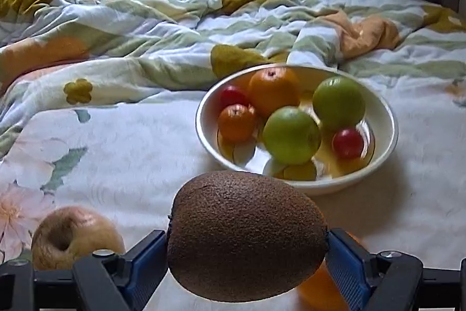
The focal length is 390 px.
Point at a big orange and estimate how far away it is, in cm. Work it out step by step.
Position in the image: (272, 88)
Edges: (249, 99), (298, 80)
Span in pixels = sqrt((298 - 249)^2 + (99 - 80)^2) = 53 px
Physical span: about 5.3 cm
Depth = focal length * physical span / span in pixels = 390 * 5.3 / 53 = 39.0 cm
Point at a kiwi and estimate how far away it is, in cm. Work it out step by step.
Position in the image: (246, 237)
Edges: (168, 229), (327, 247)
Span in pixels = sqrt((327 - 168)^2 + (247 - 229)^2) = 160 px
Physical span: about 5.3 cm
Depth = focal length * physical span / span in pixels = 390 * 5.3 / 160 = 12.9 cm
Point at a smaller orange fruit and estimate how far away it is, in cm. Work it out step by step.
Position in the image: (237, 121)
Edges: (236, 104), (236, 143)
Span in pixels = 143 - 104 = 39 px
Physical span: about 3.7 cm
Depth = focal length * physical span / span in pixels = 390 * 3.7 / 39 = 37.0 cm
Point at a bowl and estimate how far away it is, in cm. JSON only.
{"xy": [378, 128], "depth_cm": 38.2}
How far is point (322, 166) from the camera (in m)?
0.358
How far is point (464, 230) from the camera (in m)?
0.298
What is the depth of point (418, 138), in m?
0.392
